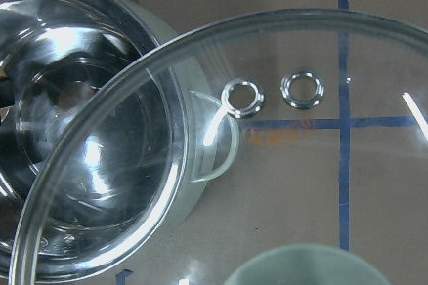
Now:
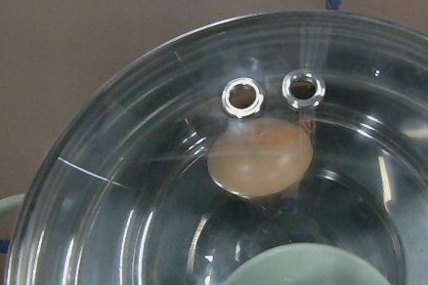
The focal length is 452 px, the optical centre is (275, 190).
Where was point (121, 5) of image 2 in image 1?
out of view
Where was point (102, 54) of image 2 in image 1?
out of view
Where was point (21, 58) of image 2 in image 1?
out of view
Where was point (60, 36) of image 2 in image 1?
out of view
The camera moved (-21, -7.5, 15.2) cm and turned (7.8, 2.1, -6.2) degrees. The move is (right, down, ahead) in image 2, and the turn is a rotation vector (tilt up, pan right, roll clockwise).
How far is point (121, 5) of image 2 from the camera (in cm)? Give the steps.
In image 1: out of view, so can't triangulate
Depth ≈ 31.8 cm
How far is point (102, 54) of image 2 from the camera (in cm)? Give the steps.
In image 1: out of view, so can't triangulate
Depth ≈ 31.9 cm
